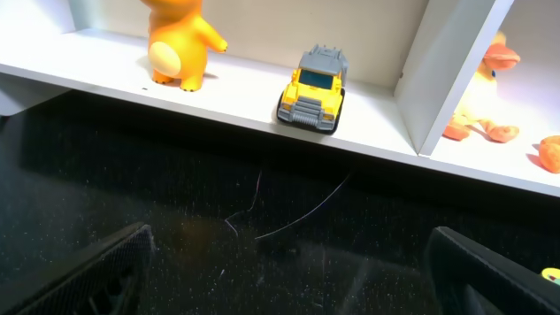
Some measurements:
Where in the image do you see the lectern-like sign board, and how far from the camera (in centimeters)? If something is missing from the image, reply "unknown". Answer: unknown
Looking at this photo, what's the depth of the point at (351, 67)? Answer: 43.9 cm
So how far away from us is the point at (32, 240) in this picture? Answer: 25.3 cm
